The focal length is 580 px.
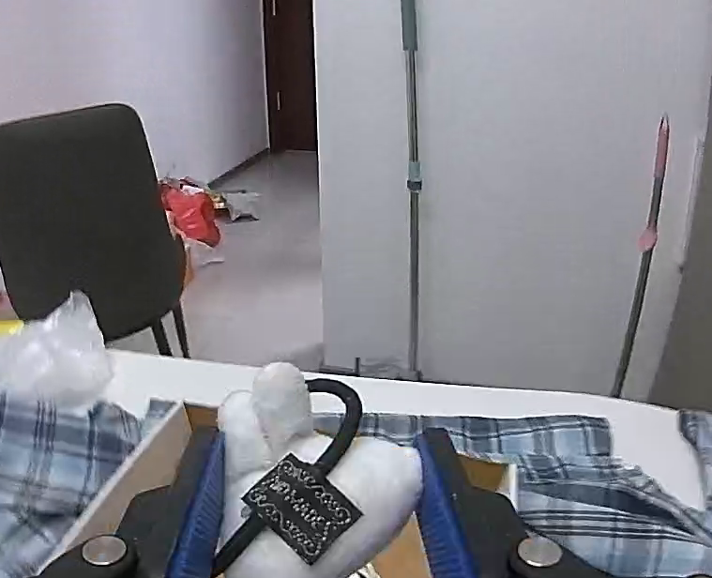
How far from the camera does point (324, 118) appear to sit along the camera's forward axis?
1.380 meters

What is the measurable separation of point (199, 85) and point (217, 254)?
3.888 feet

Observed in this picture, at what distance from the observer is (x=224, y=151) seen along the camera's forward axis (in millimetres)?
3589

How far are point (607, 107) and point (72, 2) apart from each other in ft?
6.921

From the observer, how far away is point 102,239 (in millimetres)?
1072

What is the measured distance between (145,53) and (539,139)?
2.159 meters

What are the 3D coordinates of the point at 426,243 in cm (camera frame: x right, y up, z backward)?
(17.9, 11.5, -145.4)

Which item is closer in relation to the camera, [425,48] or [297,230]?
[425,48]

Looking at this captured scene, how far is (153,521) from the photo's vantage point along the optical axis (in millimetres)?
85

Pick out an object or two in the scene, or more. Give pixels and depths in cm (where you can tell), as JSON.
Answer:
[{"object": "blue plaid shirt", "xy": [626, 568]}, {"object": "white plush hair tie", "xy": [316, 544]}, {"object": "dark chair", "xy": [80, 220], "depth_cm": 103.1}]

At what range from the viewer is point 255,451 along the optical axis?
0.114 meters

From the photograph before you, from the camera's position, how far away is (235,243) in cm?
277.1

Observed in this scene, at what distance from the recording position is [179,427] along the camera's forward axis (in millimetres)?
397

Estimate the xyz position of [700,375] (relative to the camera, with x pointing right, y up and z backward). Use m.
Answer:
(0.754, -0.185, -1.087)

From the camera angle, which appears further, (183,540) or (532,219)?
(532,219)

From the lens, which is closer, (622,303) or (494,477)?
(494,477)

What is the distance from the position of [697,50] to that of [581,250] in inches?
22.66

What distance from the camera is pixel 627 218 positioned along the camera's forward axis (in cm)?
128.7
